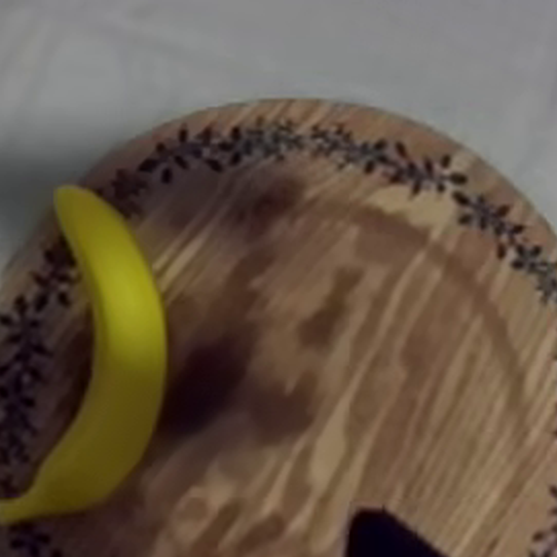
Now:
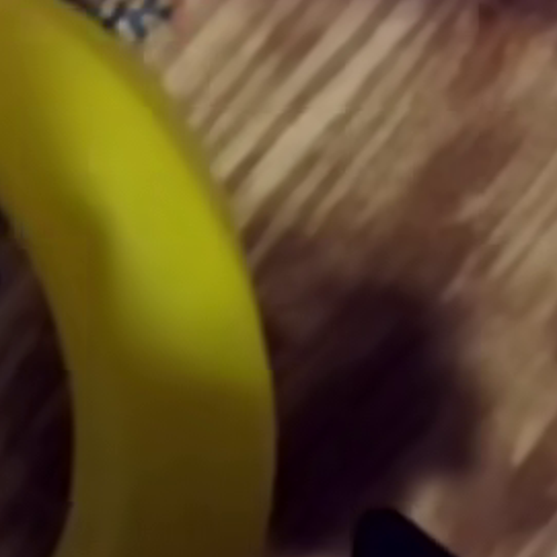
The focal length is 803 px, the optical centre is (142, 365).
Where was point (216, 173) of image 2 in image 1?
[153, 269]
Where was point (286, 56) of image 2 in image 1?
[180, 225]
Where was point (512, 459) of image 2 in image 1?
[284, 393]
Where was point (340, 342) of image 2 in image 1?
[202, 337]
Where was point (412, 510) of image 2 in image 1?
[237, 416]
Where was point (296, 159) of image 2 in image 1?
[184, 264]
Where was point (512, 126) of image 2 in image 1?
[272, 250]
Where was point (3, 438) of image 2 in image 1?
[63, 369]
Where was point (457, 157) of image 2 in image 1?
[248, 263]
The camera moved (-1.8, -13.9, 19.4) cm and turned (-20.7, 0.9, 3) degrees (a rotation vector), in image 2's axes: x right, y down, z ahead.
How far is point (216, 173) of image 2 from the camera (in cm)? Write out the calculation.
Same point in image 1: (153, 269)
Lens distortion: small
Without the rotation = (153, 269) rotated by (20.7, -0.9, -3) degrees = (127, -53)
Disparity in y = -53 - 173 = -226 px
Pixels from centre = -53 - 365 = -418 px
Depth = (focal length * move down - pixels from centre * move ahead) / disparity = (803 * (-13.9) - (-418) * 19.4) / (-226) = (-11161.7 - (-8109.2)) / (-226) = -3052.5 / (-226) = 13.5 cm
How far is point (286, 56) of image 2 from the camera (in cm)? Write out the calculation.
Same point in image 1: (180, 225)
Lens distortion: too large to triangulate
Depth ~ 12.6 cm
